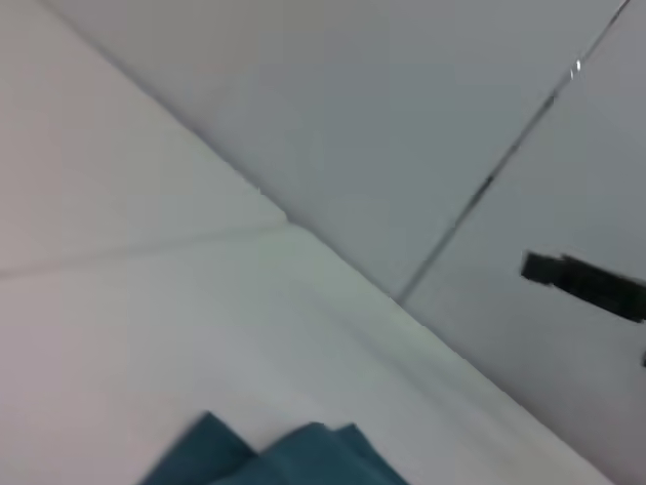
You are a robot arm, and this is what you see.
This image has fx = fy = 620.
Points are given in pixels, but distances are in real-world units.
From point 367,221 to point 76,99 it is 37.0 centimetres.
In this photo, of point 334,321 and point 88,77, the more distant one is point 88,77.
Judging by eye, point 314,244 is 78.5 centimetres from the camera.
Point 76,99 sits 72.2 centimetres from the camera.
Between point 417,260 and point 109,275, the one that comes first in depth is point 109,275.
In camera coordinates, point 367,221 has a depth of 78.0 centimetres.
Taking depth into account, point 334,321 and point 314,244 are 16.4 centimetres apart.
